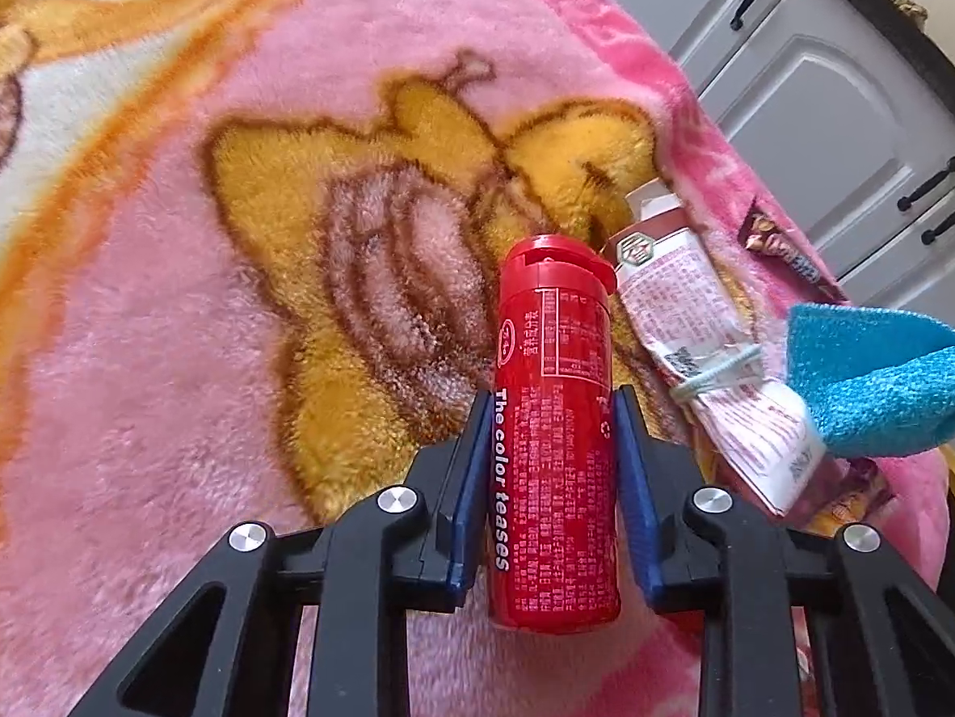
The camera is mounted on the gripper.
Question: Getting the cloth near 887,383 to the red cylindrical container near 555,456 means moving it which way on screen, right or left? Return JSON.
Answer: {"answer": "left"}

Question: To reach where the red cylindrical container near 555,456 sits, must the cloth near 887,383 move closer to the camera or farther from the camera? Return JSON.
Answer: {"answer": "closer"}

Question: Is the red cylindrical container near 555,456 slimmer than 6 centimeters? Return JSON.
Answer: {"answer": true}

